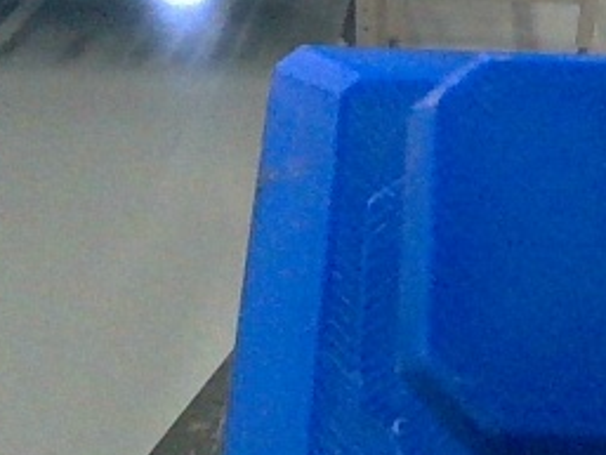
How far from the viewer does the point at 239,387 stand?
0.067m

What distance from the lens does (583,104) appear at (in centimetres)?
6.4

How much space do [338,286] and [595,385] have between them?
18mm

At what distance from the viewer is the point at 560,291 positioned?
0.061 m

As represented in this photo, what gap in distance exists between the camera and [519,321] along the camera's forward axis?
0.198 feet

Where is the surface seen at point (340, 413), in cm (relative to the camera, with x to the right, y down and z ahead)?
(0.3, 1.2, 6.4)

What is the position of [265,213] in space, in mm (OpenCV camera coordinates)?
(-2, -1, 68)

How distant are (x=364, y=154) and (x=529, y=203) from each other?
0.48 inches

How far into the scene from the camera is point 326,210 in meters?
0.066

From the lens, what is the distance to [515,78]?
0.065 meters

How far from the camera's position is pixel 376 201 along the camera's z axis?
0.066 meters

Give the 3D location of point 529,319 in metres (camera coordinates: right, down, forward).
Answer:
(0.014, 0.006, 0.060)

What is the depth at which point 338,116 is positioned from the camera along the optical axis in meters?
0.068

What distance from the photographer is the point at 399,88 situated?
0.069 m
